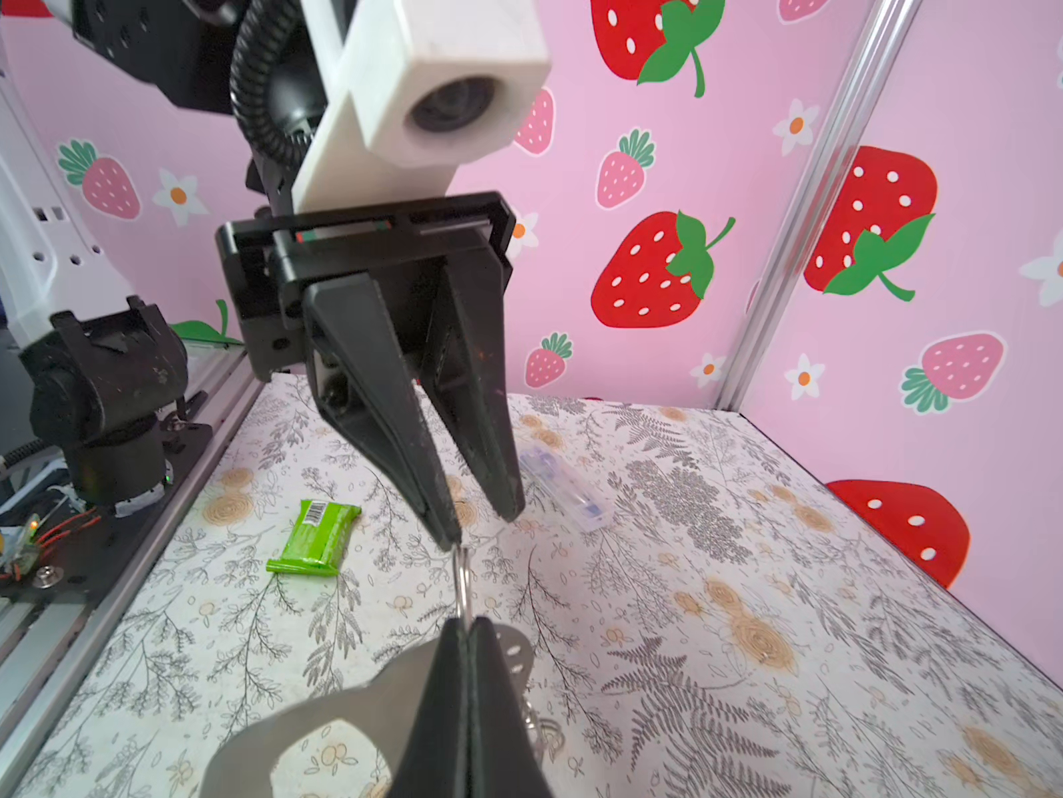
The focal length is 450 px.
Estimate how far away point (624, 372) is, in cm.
74.5
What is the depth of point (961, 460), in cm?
46.3
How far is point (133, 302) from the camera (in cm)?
33.0
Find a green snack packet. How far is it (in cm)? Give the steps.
Position in the image: (314, 537)
Edges: (300, 574), (327, 501)
Apparent span = √((327 - 300)² + (574 - 501)²) = 78 px
True span ≈ 6.4 cm
Distance = focal length × true span / apparent span = 450 × 6.4 / 78 = 36.9 cm
